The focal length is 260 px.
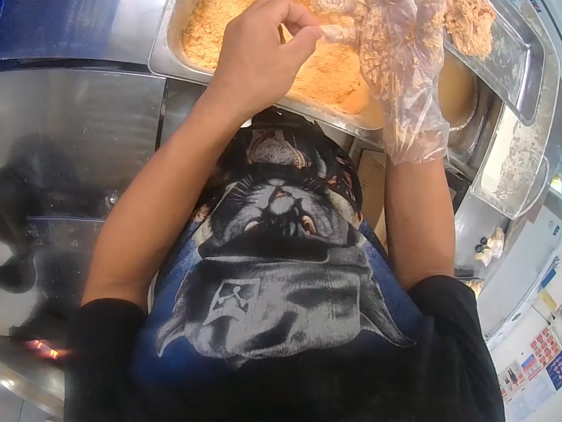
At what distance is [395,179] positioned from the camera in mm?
281

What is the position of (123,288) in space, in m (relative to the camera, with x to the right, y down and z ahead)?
(-0.158, 0.082, 0.225)

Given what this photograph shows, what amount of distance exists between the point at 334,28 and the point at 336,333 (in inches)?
10.41

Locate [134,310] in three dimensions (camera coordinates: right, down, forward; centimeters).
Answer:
(-13.8, 9.9, 21.3)

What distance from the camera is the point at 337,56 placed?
38.1 cm

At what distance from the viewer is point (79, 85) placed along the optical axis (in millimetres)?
1002

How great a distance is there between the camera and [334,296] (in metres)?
0.141

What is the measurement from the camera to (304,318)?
0.403 ft

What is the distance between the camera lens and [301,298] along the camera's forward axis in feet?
0.449

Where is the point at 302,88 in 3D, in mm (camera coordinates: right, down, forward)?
(39, -193, 384)

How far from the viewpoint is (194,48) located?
0.277 meters

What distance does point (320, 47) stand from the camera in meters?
0.372

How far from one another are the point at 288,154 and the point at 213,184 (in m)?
0.106

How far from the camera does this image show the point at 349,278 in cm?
16.8
